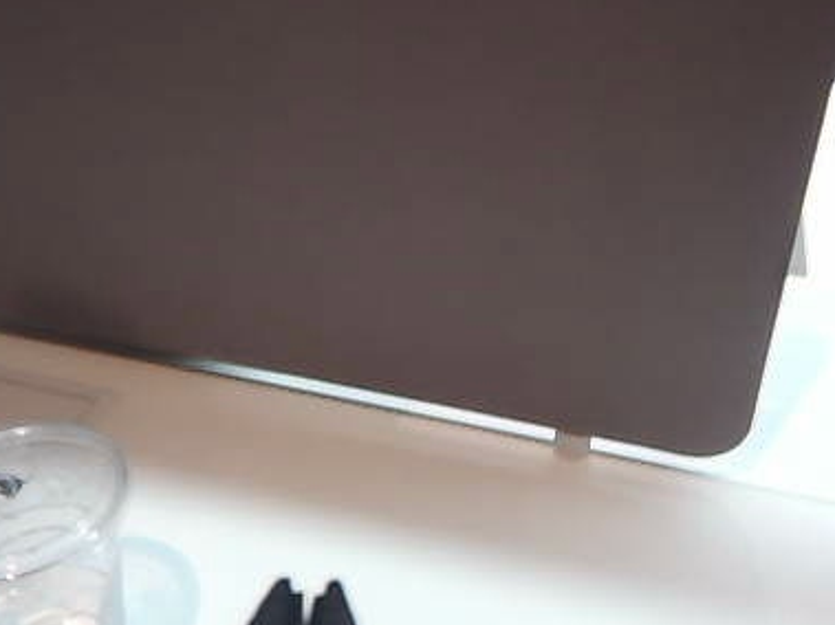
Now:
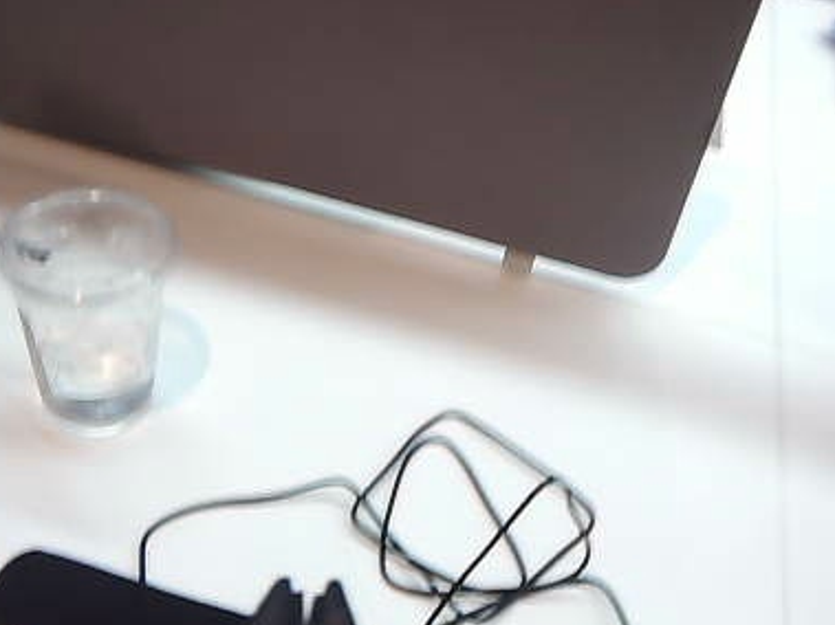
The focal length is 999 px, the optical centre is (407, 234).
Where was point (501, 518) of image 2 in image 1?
out of view
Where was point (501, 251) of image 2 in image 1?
[551, 431]
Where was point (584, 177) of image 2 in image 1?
[636, 338]
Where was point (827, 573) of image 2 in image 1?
out of view
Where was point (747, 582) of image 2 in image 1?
out of view
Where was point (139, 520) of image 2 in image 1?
out of view
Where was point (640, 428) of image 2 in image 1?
out of view
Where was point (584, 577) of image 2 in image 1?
out of view
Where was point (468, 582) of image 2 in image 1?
out of view
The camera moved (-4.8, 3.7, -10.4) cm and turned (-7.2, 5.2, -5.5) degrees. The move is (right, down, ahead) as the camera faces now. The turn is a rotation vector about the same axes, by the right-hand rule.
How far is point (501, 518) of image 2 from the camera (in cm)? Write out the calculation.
Match in image 1: out of view, so can't triangulate
Depth ≈ 59.1 cm
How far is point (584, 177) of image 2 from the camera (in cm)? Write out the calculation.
Match in image 1: (636, 338)
Lens distortion: small
Corrected for the turn = (636, 338) rotated by (7.2, -5.2, 5.5) degrees = (536, 228)
Disparity in y = 228 − 177 = 51 px
Pixels from centre = 228 − 234 = -6 px
Depth = (focal length × move down − pixels from centre × move ahead) / disparity = (999 × 3.7 − (-6) × (-10.4)) / 51 = (3696.3 − 62.4) / 51 = 3633.9 / 51 = 71.3 cm
